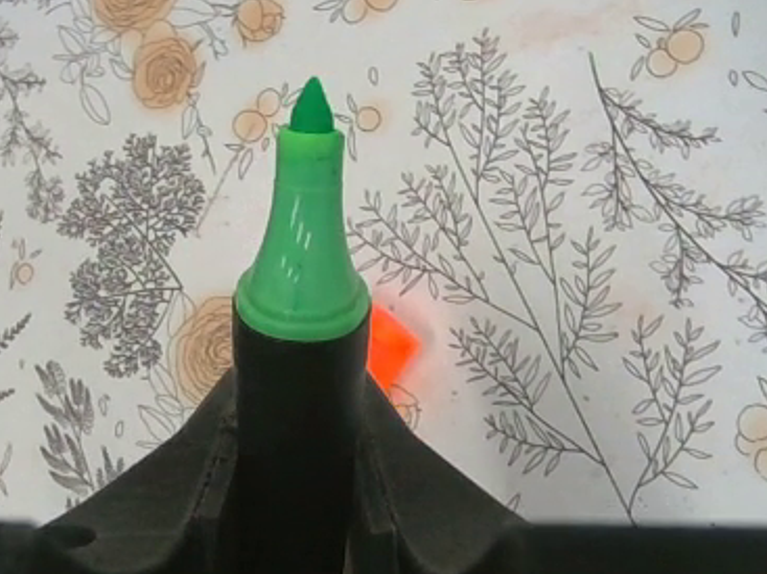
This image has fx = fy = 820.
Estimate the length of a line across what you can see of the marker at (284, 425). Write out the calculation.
Actual span ~ 1.6 cm
Edges: (237, 425), (360, 425)
Span in the image = 360 - 237 = 123 px
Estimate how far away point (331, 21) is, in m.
0.273
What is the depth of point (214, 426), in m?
0.110
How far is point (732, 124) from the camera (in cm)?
22.1
